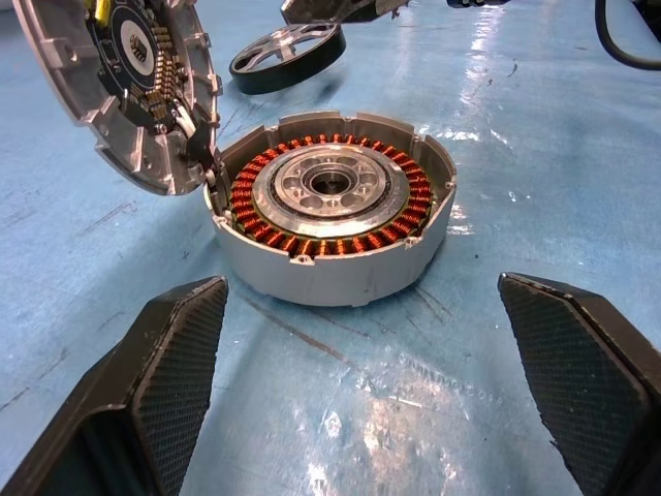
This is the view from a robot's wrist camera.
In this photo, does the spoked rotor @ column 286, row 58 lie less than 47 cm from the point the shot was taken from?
Yes.
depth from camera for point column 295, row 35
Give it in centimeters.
About 28.3 cm.
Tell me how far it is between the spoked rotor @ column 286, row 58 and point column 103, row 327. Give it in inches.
About 8.1 in.
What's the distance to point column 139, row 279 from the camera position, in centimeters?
About 16.0 cm.
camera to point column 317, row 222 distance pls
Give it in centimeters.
About 14.1 cm.
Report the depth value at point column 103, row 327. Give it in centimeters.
About 14.5 cm.
